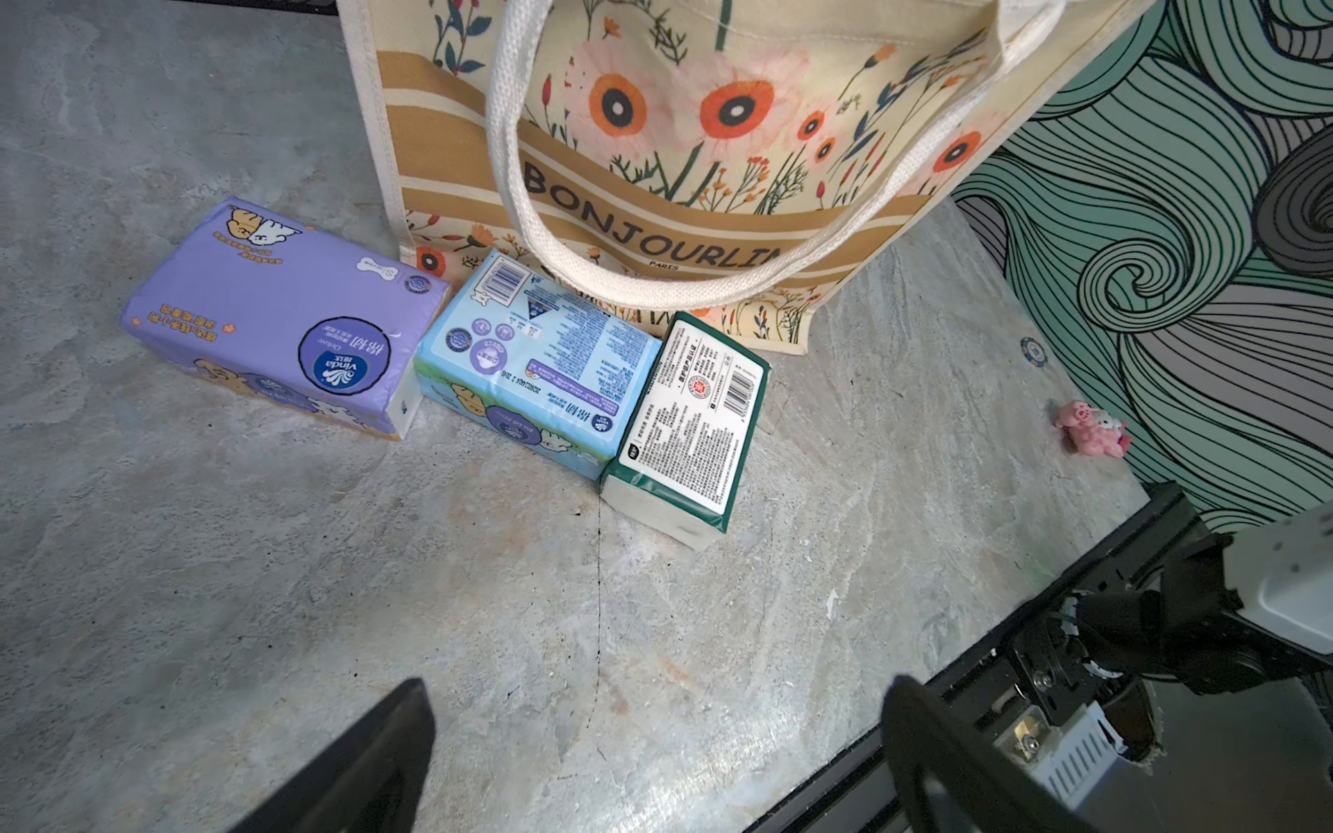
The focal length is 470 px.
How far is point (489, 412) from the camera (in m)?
0.314
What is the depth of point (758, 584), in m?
0.361
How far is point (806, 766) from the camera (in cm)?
32.5
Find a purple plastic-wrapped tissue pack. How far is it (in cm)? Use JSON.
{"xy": [282, 325], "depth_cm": 26.8}
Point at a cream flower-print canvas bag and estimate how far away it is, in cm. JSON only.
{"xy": [721, 144], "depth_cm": 22.9}
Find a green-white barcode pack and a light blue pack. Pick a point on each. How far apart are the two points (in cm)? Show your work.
Green-white barcode pack: pixel (693, 425), depth ≈ 32.2 cm
Light blue pack: pixel (533, 368), depth ≈ 30.4 cm
Gap in the image plane ≈ 11.1 cm
Depth gap = 32.2 − 30.4 = 1.8 cm
Distance = √(gap in the image plane² + depth gap²) = √(11.1² + 1.8²) = 11.2 cm
